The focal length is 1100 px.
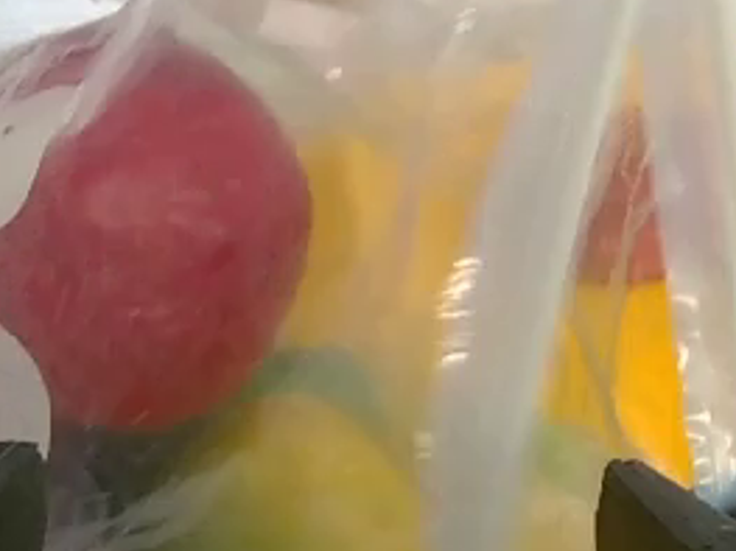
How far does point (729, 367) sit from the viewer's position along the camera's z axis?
0.471 feet

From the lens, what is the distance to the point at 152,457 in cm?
19.0

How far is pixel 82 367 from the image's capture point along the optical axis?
18.9 centimetres

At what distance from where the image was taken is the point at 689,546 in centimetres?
10.8

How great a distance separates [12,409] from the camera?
194 millimetres

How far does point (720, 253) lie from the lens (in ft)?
0.471

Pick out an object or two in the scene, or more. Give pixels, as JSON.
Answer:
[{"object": "bag", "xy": [381, 225]}]
